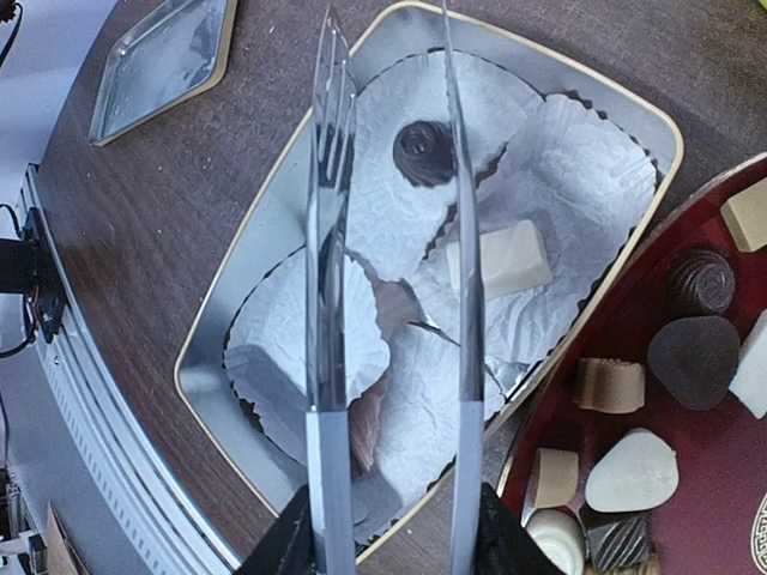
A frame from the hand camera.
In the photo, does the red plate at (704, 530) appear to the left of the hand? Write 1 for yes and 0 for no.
0
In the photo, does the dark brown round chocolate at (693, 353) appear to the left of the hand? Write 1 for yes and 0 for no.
0
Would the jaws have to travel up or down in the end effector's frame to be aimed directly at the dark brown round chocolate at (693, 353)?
up
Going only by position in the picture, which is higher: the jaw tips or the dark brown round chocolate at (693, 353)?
the dark brown round chocolate at (693, 353)
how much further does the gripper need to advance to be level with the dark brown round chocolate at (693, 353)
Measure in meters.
0.026
